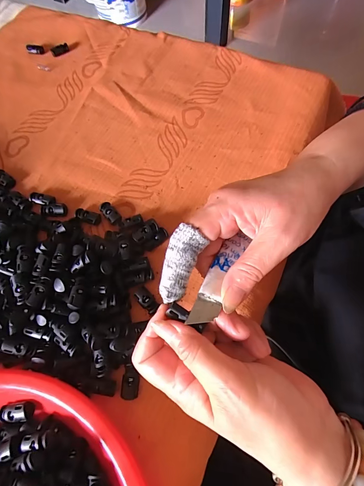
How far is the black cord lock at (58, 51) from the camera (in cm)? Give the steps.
Opposite edges: (51, 53), (68, 46)
Real span ≈ 2.8 cm
Apparent span = √((68 − 51)² + (53 − 46)²) = 18 px
Focal length ≈ 270 px
Distance from the camera = focal length × real span / apparent span = 270 × 2.8 / 18 = 42.0 cm
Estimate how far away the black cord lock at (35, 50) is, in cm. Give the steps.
Opposite edges: (26, 48), (44, 50)
Real span ≈ 2.9 cm
Apparent span = √((44 − 26)² + (50 − 48)²) = 18 px
Distance from the camera = focal length × real span / apparent span = 270 × 2.9 / 18 = 43.5 cm
